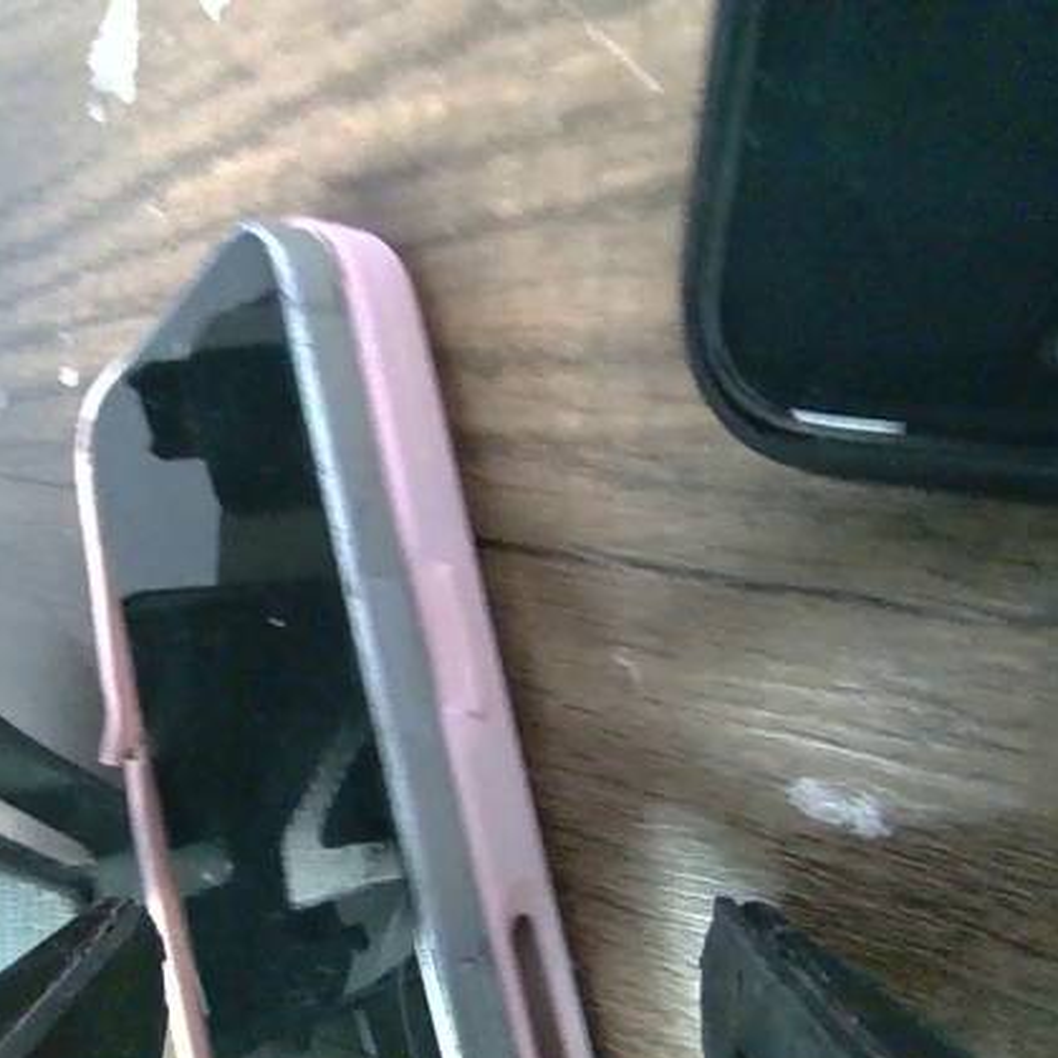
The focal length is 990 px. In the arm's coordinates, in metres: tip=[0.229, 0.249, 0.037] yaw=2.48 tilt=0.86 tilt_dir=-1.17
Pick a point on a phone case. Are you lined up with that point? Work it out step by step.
Phone case: at (491, 948)
Where the gripper would land if it went straight down: (481, 941)
Error right in the picture ≈ 0.001 m
Error up in the picture ≈ -0.001 m
Picture right, in the arm's axes = (cos(yaw), sin(yaw)) = (cos(2.48), sin(2.48)) = (-0.789, 0.614)
Picture up, in the arm's axes = (-sin(yaw), cos(yaw)) = (-0.614, -0.789)
Move = error right × picture right + error up × picture up = 0.001 × (-0.789, 0.614) + (-0.001) × (-0.614, -0.789) = (0.000, 0.001) m
New position = tip + move = (0.229, 0.249) + (0.000, 0.001) = (0.229, 0.250) m
Length of the move = √(0.000² + 0.001²) = 0.001 m
Lined up (within 0.02 m)? 0.001 < 0.02, so yes
